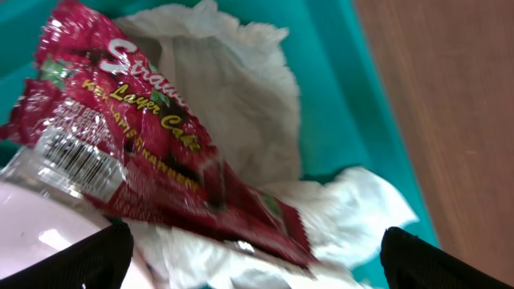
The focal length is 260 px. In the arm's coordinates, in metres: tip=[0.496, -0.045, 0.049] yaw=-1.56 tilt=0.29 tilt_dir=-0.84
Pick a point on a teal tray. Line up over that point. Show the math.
Teal tray: pixel (348, 133)
Where the gripper would land: (252, 229)
Offset right in the picture: about 0.065 m
Offset up in the picture: about 0.025 m
Picture right, in the arm's axes = (cos(yaw), sin(yaw)) = (cos(-1.56), sin(-1.56)) = (0.011, -1.000)
Picture up, in the arm's axes = (-sin(yaw), cos(yaw)) = (1.000, 0.011)
Move = offset right * picture right + offset up * picture up = 0.065 * (0.011, -1.000) + 0.025 * (1.000, 0.011) = (0.026, -0.065) m
Target = tip + move = (0.496, -0.045) + (0.026, -0.065) = (0.522, -0.110) m
Distance to move = sqrt(0.026^2 + (-0.065)^2) = 0.070 m
Lined up to begin with (within 0.02 m)? 0.070 >= 0.02, so no
